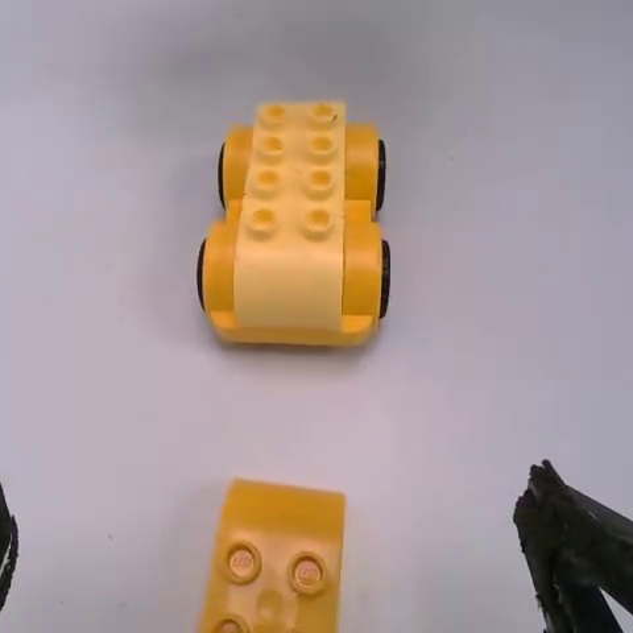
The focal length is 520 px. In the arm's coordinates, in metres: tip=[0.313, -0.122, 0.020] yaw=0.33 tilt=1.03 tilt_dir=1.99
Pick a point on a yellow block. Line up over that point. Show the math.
Yellow block: pixel (288, 256)
Where the gripper would land: (281, 542)
Error right in the picture: about 0.007 m
Error up in the picture: about 0.075 m
Picture right, in the arm's axes = (cos(yaw), sin(yaw)) = (cos(0.33), sin(0.33)) = (0.946, 0.324)
Picture up, in the arm's axes = (-sin(yaw), cos(yaw)) = (-0.324, 0.946)
Move = error right * picture right + error up * picture up = 0.007 * (0.946, 0.324) + 0.075 * (-0.324, 0.946) = (-0.018, 0.073) m
Goal = tip + move = (0.313, -0.122) + (-0.018, 0.073) = (0.295, -0.049) m
Distance to move = sqrt((-0.018)^2 + 0.073^2) = 0.075 m
Lined up to begin with (within 0.02 m)? 0.075 >= 0.02, so no
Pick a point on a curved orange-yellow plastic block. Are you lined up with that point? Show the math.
Curved orange-yellow plastic block: pixel (276, 563)
Where the gripper would land: (281, 542)
Error right in the picture: about -0.002 m
Error up in the picture: about -0.005 m
Picture right, in the arm's axes = (cos(yaw), sin(yaw)) = (cos(0.33), sin(0.33)) = (0.946, 0.324)
Picture up, in the arm's axes = (-sin(yaw), cos(yaw)) = (-0.324, 0.946)
Move = error right * picture right + error up * picture up = -0.002 * (0.946, 0.324) + (-0.005) * (-0.324, 0.946) = (0.000, -0.005) m
Goal = tip + move = (0.313, -0.122) + (0.000, -0.005) = (0.313, -0.127) m
Distance to move = sqrt(0.000^2 + (-0.005)^2) = 0.005 m
Lined up (within 0.02 m)? 0.005 < 0.02, so yes
